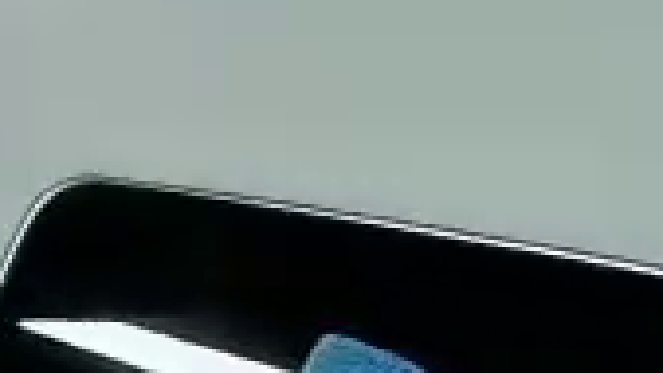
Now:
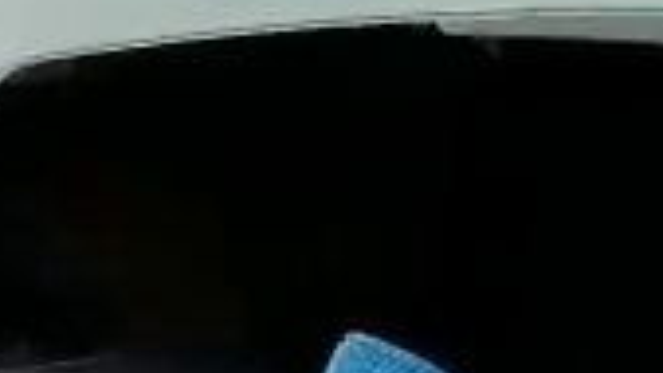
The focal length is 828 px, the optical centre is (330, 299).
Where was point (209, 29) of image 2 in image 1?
[310, 166]
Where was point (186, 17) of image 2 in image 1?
[284, 141]
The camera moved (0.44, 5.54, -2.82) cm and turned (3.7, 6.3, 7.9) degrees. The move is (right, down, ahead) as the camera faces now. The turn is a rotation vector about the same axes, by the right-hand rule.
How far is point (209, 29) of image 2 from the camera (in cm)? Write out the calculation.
Same point in image 1: (310, 166)
Lens distortion: too large to triangulate
Depth ≈ 20.7 cm
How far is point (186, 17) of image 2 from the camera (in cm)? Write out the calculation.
Same point in image 1: (284, 141)
Lens distortion: too large to triangulate
Depth ≈ 21.2 cm
